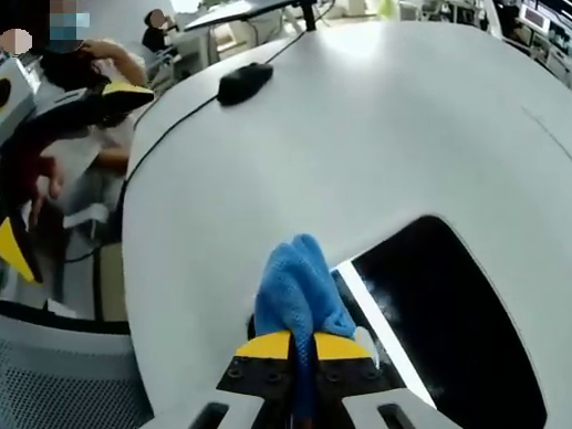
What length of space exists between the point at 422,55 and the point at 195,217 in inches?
17.57

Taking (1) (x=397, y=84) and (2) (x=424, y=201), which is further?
(1) (x=397, y=84)

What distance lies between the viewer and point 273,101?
27.4cm

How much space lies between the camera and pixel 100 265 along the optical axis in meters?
1.27

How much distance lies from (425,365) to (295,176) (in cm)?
17.3

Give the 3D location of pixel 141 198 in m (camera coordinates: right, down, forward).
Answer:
(-0.173, -0.021, 0.240)

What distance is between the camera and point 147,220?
8.57 inches

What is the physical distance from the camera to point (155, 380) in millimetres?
129

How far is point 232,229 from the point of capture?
184 millimetres

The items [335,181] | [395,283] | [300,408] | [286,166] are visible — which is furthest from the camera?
[286,166]

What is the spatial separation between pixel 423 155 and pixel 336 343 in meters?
0.18

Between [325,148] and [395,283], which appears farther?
[325,148]

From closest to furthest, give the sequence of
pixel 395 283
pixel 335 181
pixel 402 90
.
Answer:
pixel 395 283, pixel 335 181, pixel 402 90

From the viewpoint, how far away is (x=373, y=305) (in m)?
0.13

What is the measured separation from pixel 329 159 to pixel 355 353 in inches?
6.29

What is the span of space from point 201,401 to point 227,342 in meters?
0.10

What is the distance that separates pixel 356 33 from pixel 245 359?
587mm

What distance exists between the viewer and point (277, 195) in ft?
0.63

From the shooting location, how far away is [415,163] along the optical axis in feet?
0.58

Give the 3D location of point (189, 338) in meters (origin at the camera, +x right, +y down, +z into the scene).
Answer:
(-0.072, 0.091, 0.144)

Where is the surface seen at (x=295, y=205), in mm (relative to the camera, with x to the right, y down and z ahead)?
(8, -7, 182)

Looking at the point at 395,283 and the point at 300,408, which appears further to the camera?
the point at 395,283

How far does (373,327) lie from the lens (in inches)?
4.72
